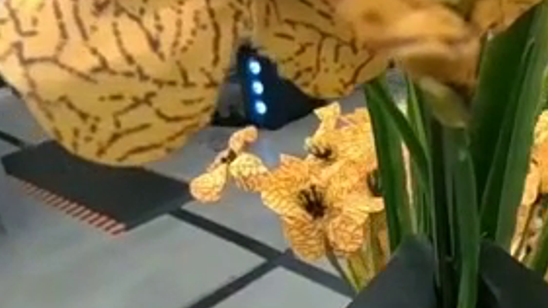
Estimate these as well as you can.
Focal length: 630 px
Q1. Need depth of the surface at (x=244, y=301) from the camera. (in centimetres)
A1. 227.8

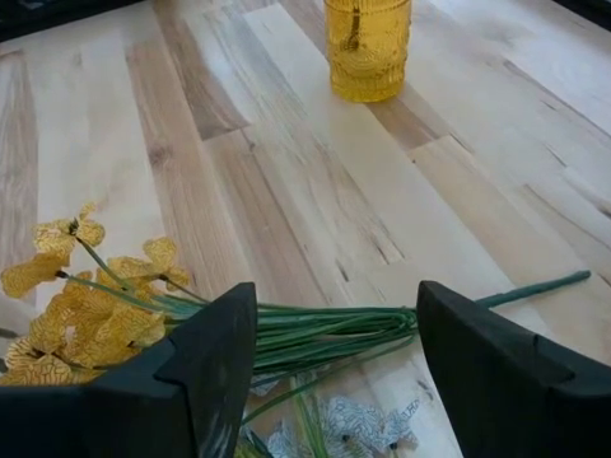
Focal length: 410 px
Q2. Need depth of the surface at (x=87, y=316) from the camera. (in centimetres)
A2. 17.7

